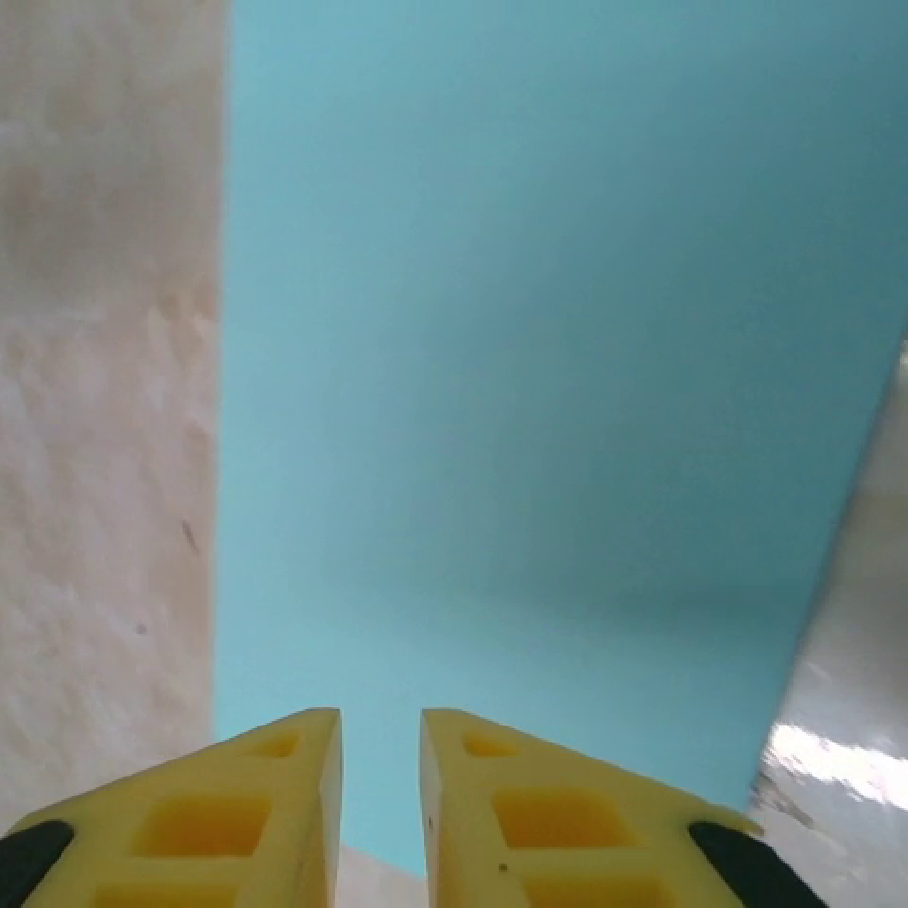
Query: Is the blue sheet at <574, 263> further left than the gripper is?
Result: no
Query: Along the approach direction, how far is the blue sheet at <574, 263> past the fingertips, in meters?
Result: 0.06 m
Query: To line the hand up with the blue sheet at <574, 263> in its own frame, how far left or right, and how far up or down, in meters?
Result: right by 0.03 m, up by 0.05 m
